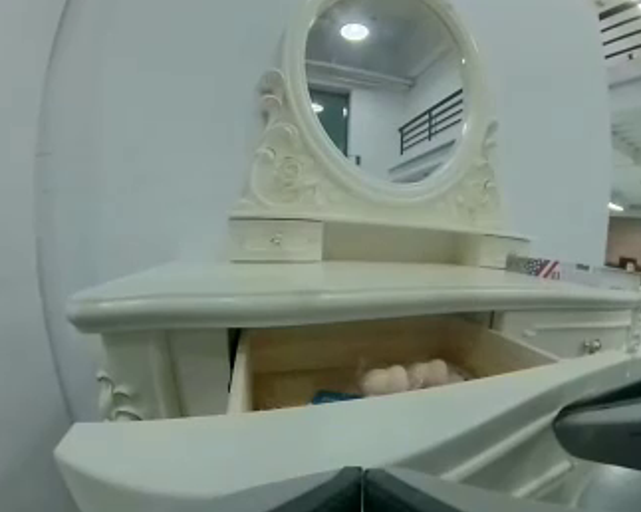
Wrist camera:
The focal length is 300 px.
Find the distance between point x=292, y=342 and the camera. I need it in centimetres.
About 36.7cm from the camera.
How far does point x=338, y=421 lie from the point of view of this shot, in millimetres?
Around 119mm.
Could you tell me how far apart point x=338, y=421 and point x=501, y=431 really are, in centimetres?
8.5cm
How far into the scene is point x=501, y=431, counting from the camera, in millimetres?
It's about 116mm away.
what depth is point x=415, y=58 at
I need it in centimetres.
Around 76.0cm.
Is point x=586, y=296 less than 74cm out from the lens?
Yes
